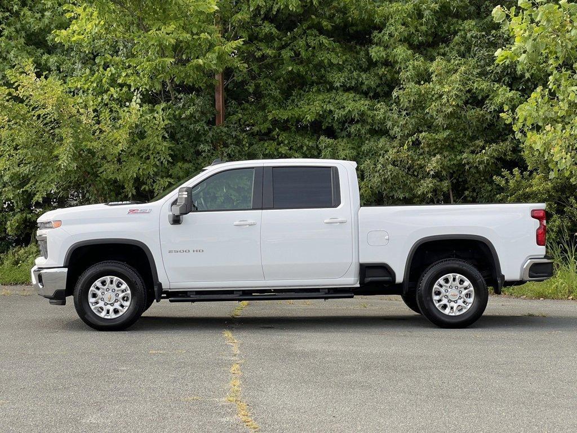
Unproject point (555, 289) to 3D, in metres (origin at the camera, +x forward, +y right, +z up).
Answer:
(14.39, 4.56, -1.25)

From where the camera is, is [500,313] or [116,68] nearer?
[500,313]

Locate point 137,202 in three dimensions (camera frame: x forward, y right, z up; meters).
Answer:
(10.46, -1.87, 0.17)

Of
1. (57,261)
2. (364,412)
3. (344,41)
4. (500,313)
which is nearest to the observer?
(364,412)

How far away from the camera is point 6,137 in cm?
1590

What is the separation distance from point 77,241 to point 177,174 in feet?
25.5

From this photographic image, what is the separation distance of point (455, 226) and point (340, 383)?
3790mm

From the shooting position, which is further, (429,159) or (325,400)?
(429,159)

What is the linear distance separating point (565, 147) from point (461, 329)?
529cm

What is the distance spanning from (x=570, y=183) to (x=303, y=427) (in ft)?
42.5

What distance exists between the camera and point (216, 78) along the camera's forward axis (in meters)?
18.8

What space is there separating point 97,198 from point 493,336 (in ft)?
33.5

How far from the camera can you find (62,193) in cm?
1794

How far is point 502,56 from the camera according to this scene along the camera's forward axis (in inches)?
545

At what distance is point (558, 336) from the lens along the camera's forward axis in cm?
988

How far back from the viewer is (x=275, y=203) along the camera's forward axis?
34.0 ft

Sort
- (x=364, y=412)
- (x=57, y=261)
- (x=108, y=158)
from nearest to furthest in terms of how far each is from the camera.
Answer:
(x=364, y=412) → (x=57, y=261) → (x=108, y=158)

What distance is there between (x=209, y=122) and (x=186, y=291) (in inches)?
363

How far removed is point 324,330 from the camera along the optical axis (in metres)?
10.5

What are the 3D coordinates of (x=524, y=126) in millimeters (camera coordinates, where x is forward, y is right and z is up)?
(16312, 4574, 1750)

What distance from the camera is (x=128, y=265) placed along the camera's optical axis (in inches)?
406

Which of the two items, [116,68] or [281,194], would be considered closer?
[281,194]

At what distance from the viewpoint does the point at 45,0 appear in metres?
18.4
